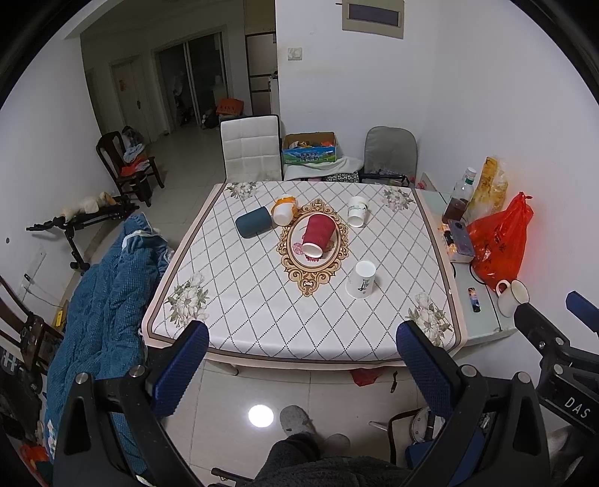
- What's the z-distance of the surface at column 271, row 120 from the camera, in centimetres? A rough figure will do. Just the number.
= 132
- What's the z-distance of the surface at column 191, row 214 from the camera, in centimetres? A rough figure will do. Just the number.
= 203
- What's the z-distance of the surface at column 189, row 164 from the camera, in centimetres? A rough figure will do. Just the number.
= 280
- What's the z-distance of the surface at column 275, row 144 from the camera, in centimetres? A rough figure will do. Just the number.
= 144
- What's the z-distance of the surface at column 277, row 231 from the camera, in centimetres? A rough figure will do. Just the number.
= 76
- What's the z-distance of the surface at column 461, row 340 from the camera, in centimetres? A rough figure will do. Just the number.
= 48
